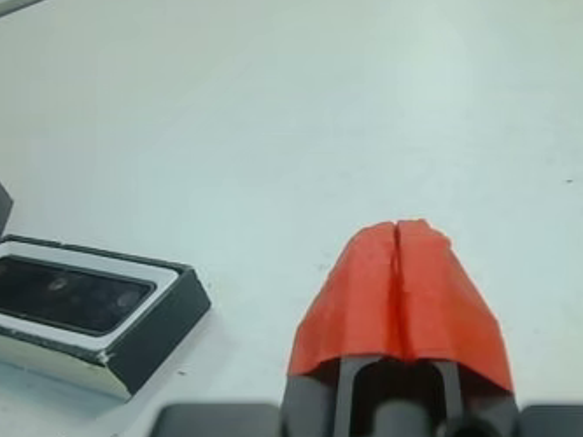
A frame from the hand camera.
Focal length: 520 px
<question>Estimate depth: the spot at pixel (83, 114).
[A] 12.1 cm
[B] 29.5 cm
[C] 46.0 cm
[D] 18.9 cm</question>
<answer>[C] 46.0 cm</answer>
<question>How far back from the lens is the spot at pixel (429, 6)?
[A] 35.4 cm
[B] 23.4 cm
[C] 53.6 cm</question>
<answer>[C] 53.6 cm</answer>
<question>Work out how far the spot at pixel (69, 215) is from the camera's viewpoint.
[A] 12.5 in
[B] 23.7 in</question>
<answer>[A] 12.5 in</answer>
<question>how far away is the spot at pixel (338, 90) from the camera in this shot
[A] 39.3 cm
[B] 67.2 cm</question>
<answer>[A] 39.3 cm</answer>
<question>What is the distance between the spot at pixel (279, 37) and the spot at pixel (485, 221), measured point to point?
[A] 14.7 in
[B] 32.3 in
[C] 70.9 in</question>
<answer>[A] 14.7 in</answer>
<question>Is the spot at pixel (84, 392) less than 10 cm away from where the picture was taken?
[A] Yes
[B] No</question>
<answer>[B] No</answer>
